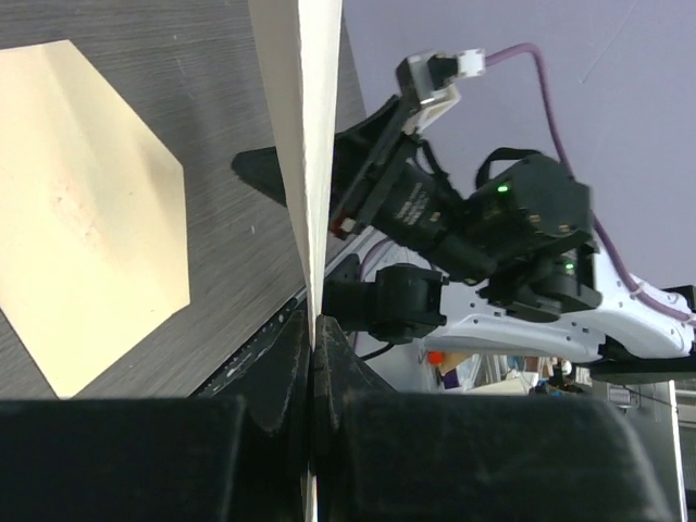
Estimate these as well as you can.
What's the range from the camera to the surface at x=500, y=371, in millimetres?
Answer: 1447
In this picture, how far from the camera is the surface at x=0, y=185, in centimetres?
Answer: 27.6
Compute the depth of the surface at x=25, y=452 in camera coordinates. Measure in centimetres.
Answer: 3.0
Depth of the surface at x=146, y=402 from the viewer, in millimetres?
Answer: 33
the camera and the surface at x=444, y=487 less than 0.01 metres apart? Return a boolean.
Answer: false
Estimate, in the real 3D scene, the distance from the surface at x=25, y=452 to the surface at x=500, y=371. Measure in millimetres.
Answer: 1530
